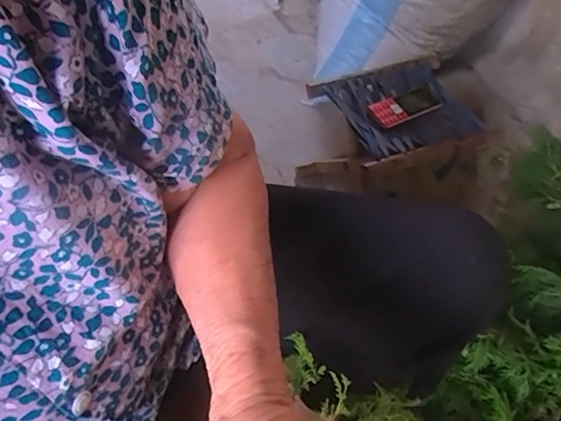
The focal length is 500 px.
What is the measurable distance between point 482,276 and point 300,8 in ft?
3.871

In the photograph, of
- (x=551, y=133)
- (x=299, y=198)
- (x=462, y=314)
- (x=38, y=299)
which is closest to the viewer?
(x=38, y=299)

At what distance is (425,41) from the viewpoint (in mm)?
1063

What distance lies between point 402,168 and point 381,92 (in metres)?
0.176

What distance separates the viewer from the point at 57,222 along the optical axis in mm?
237

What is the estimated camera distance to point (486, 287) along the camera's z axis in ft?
1.297

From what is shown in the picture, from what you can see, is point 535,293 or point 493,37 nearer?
point 535,293

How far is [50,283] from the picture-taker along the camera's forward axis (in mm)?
263

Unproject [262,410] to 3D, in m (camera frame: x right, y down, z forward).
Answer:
(-0.009, 0.097, 0.245)

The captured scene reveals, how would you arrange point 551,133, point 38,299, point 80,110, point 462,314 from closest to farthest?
point 80,110, point 38,299, point 462,314, point 551,133

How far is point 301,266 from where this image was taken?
1.526 feet

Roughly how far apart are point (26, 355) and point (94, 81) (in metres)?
0.142

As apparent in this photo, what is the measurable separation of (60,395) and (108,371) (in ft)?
0.107

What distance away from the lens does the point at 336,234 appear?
0.452 m

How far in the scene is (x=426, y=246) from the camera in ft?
1.373

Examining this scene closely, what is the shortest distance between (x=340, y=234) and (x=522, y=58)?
987mm

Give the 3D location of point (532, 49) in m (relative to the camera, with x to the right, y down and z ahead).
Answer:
(0.585, -0.374, 1.167)

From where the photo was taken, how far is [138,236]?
11.45 inches

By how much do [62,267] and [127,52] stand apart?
4.40 inches

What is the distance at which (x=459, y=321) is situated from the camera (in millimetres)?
409

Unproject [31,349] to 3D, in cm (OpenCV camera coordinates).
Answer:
(-12.8, 7.1, 25.8)

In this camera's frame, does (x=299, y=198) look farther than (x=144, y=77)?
Yes

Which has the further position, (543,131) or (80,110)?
(543,131)
